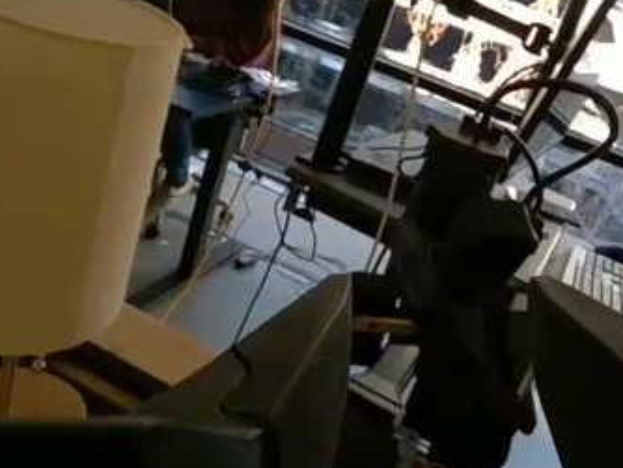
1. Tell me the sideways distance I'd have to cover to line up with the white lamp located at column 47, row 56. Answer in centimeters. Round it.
20 centimeters left
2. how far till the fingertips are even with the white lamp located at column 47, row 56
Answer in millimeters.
253 millimeters
